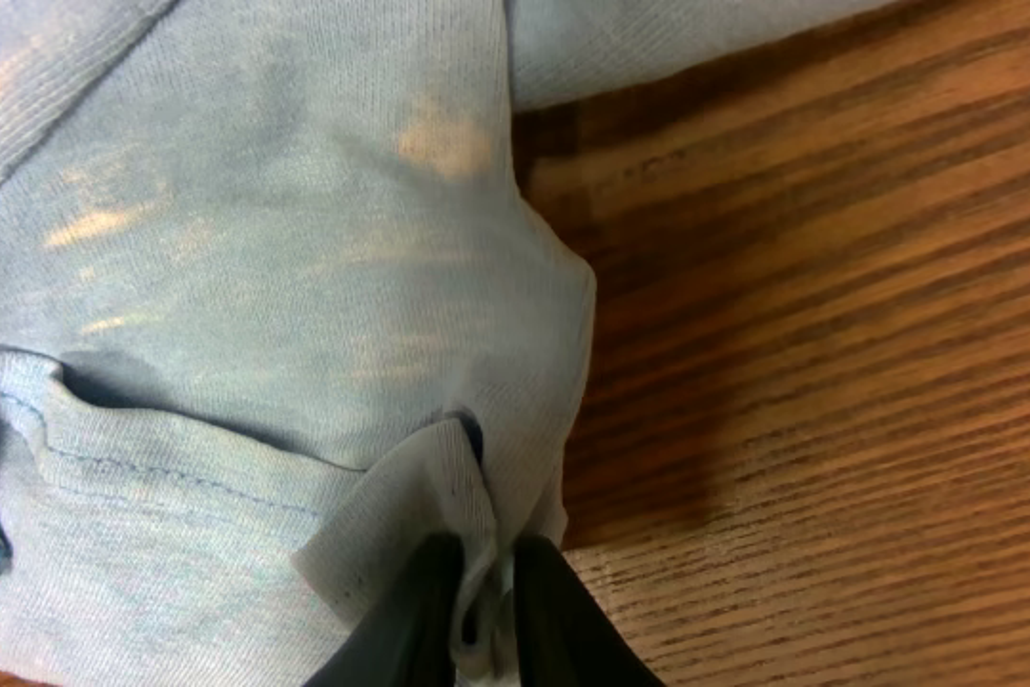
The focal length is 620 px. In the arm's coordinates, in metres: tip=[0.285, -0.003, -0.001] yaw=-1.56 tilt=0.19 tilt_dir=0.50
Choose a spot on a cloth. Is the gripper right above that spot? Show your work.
Cloth: pixel (237, 296)
Where the gripper would land: (483, 568)
Gap right in the image ≈ -0.038 m
Gap up in the image ≈ 0.041 m
Image right, in the arm's axes = (cos(yaw), sin(yaw)) = (cos(-1.56), sin(-1.56)) = (0.011, -1.000)
Image up, in the arm's axes = (-sin(yaw), cos(yaw)) = (1.000, 0.011)
Move = gap right × image right + gap up × image up = -0.038 × (0.011, -1.000) + 0.041 × (1.000, 0.011) = (0.041, 0.038) m
New position = tip + move = (0.285, -0.003) + (0.041, 0.038) = (0.326, 0.035) m
Distance to move = √(0.041² + 0.038²) = 0.056 m
Lined up (within 0.02 m)? 0.056 ≥ 0.02, so no
